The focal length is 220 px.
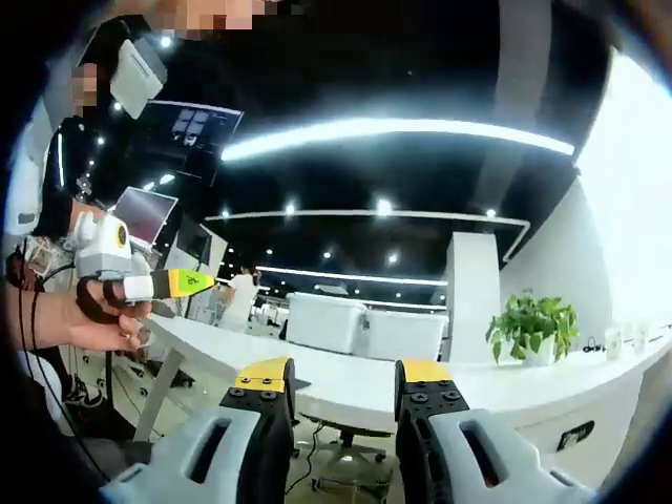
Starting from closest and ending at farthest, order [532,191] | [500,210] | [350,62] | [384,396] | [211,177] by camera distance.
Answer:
[384,396] → [211,177] → [350,62] → [532,191] → [500,210]

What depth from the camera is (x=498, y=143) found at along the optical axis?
1.96 metres

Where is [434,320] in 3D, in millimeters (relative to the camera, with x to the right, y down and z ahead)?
(415, 325, 974)

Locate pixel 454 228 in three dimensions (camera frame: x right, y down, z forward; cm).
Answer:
(174.9, -40.4, 333.8)

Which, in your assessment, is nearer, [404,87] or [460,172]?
[404,87]

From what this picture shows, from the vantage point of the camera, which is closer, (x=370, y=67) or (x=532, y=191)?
(x=370, y=67)

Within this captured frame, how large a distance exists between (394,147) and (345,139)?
0.61m

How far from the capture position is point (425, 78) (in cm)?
160.3

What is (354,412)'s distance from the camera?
0.18m

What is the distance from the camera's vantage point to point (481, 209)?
9.594 feet

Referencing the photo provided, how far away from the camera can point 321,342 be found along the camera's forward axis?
1.08 meters

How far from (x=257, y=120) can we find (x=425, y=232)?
3.13 meters

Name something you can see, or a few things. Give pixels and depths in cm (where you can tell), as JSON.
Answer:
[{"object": "long white desk", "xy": [347, 386]}, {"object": "potted plant", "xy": [530, 324], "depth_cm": 58.0}]

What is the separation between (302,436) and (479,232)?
11.727 feet

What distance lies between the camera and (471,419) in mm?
47

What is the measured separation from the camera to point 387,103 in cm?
198.6

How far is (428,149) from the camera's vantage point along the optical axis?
7.804ft

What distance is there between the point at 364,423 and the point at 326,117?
2764 millimetres
